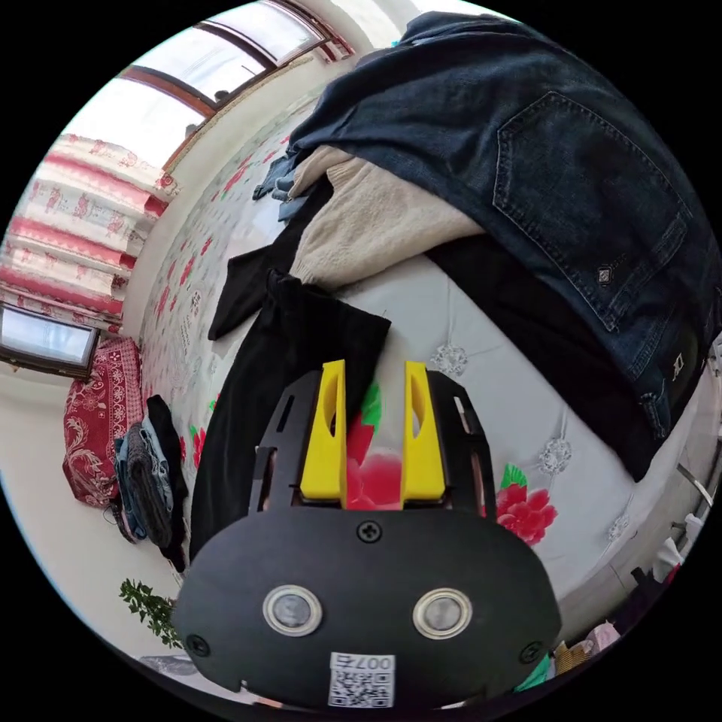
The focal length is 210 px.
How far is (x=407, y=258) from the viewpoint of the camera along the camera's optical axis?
0.346 meters

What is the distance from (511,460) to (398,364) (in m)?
0.222

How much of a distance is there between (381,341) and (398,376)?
6.2 centimetres

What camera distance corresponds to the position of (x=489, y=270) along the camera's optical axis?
26.4cm

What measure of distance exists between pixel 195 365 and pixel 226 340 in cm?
28.4

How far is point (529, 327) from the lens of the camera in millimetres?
231

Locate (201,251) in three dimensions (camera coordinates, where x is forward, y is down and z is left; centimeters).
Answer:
(97.2, -71.5, 95.8)

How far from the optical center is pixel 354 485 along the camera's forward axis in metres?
0.334

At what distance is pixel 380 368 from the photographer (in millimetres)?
344

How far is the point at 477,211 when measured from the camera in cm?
24.0

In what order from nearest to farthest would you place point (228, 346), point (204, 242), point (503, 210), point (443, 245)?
point (503, 210) < point (443, 245) < point (228, 346) < point (204, 242)

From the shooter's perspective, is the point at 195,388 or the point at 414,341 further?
the point at 195,388

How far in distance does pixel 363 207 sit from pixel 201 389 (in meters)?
0.782

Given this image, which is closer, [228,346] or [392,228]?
[392,228]

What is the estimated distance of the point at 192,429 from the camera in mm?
678

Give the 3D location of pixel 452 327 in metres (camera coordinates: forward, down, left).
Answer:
(0.299, -0.061, -0.144)

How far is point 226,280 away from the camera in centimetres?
64.2

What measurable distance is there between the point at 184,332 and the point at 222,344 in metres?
0.509

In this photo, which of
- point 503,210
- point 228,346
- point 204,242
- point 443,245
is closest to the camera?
point 503,210

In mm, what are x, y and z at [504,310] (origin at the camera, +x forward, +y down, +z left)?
(252, -81, -209)

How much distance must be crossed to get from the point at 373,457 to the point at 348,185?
541 millimetres

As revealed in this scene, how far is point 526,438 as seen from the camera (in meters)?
0.226

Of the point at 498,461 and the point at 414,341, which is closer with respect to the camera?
the point at 498,461
